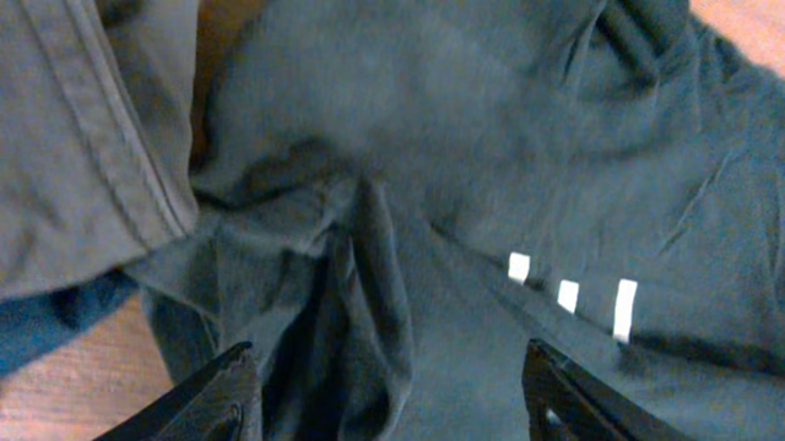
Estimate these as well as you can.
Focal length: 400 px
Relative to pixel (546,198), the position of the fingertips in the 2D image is lower.
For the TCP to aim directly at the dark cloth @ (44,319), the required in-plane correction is 9.3 cm to the left and 0.2 cm up.
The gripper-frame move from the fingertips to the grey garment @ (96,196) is 6.2 cm to the left, 4.0 cm up and 0.7 cm forward.
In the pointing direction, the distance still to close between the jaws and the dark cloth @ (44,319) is 1.3 cm.
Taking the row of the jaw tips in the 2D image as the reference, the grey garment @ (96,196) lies above it.
